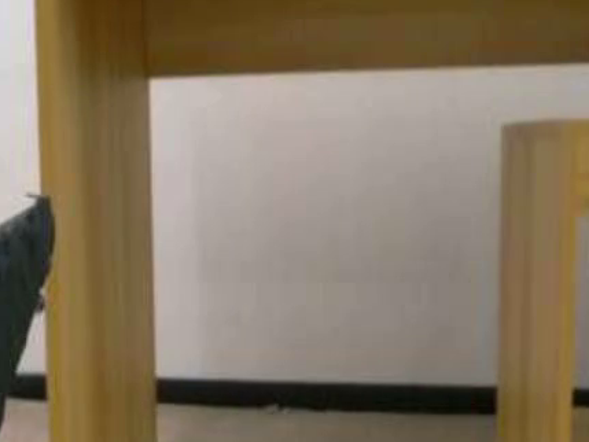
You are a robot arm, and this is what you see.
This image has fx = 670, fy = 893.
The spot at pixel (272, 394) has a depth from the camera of 1.441 metres.
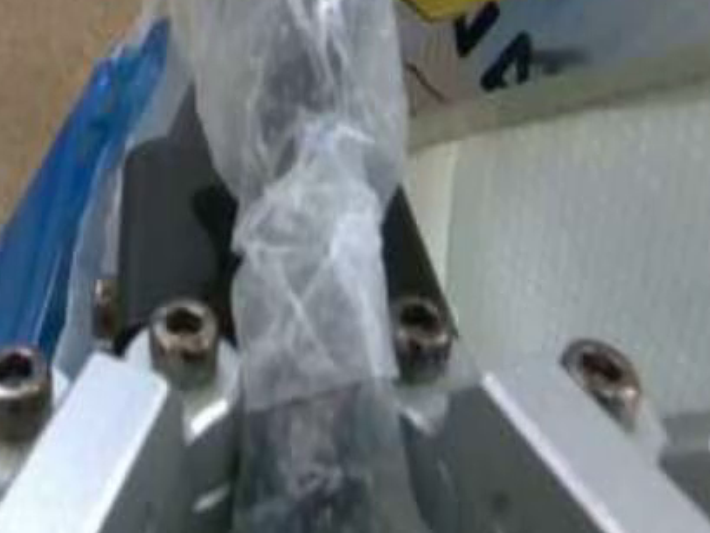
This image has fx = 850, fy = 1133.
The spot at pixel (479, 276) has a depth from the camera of 0.220 metres.
